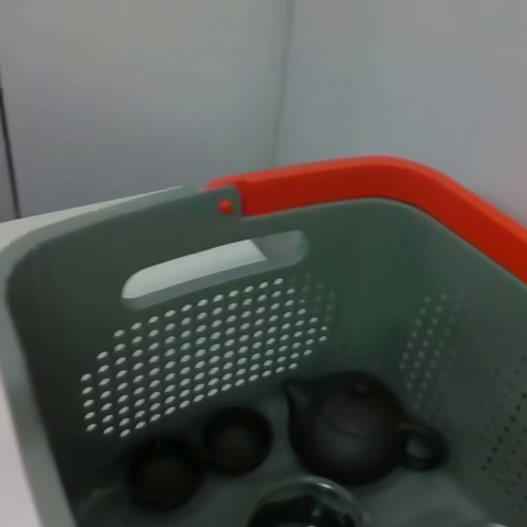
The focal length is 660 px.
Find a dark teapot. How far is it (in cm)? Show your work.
Position in the image: (354, 433)
Edge pixels: (356, 372), (374, 480)
Size in pixels = sqrt((374 - 356)**2 + (480 - 372)**2) = 109 px
True size ~ 7.5 cm
Distance = focal length * true size / size in pixels = 660 * 7.5 / 109 = 45.4 cm
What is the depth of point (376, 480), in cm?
44.5
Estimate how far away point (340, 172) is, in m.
0.40
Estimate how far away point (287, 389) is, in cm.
46.8
